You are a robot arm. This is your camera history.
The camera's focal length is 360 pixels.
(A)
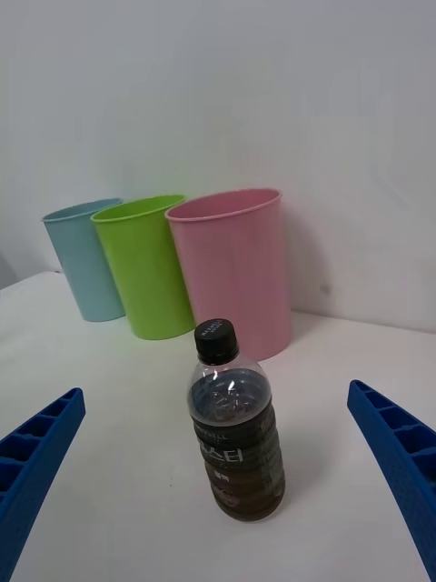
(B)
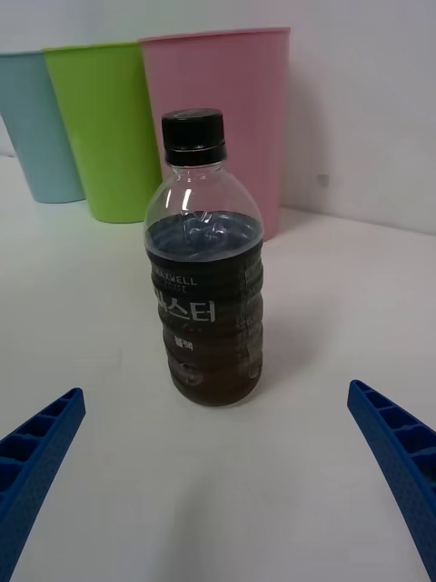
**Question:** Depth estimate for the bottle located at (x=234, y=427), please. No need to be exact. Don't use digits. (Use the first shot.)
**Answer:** two hundred sixty-one millimetres

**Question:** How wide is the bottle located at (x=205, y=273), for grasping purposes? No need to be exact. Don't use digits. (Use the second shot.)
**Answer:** sixty-one millimetres

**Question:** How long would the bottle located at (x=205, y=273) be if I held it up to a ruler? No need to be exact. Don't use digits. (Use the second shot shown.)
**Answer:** one hundred seventy-seven millimetres

